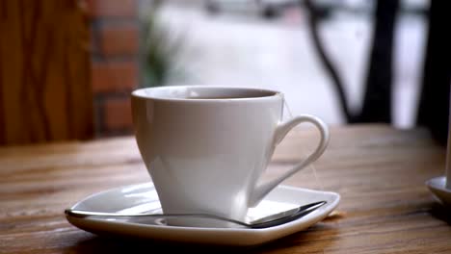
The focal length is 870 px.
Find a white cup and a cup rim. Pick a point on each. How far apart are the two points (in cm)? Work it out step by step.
White cup: pixel (213, 146), depth ≈ 46.9 cm
Cup rim: pixel (210, 88), depth ≈ 53.0 cm
Difference in the image plane ≈ 3.4 cm
Depth difference = 53.0 - 46.9 = 6.1 cm
Distance = √(difference in the image plane² + depth difference²) = √(3.4² + 6.1²) = 7.0 cm
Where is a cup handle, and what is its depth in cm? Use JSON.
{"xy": [298, 166], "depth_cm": 49.8}
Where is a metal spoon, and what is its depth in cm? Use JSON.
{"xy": [252, 224], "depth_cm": 48.5}
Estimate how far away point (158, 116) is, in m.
0.470
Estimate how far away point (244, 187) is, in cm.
48.9
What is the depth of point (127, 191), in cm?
54.3
